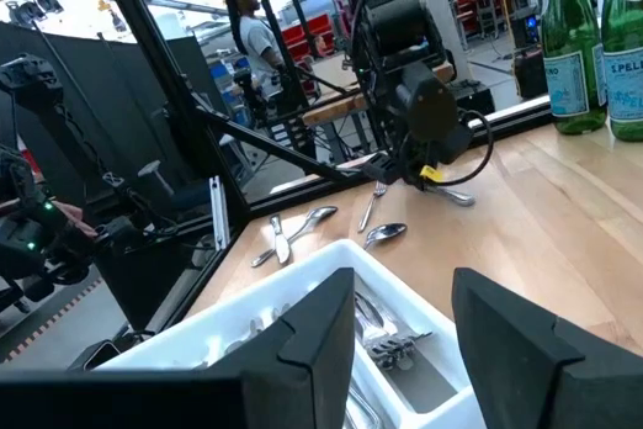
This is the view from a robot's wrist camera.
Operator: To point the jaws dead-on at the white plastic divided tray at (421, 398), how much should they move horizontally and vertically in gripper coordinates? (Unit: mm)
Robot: The in-plane displacement from the gripper axis to the white plastic divided tray at (421, 398) amounts to 27 mm right and 166 mm down.
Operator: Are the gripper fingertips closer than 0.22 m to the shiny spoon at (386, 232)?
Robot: no
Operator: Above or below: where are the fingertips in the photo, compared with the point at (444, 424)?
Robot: In the photo, the fingertips are above the point at (444, 424).
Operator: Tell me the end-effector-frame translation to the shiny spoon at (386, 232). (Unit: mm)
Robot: Using the gripper's own axes, the move from the fingertips to the shiny spoon at (386, 232) is 12 mm right, 149 mm down and 412 mm forward.
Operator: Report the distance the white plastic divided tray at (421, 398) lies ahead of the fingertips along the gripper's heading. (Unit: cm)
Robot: Along the gripper's pointing direction, the white plastic divided tray at (421, 398) lies ahead of the fingertips by 13.0 cm.
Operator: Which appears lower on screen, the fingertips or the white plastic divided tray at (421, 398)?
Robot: The white plastic divided tray at (421, 398) is lower in the image.
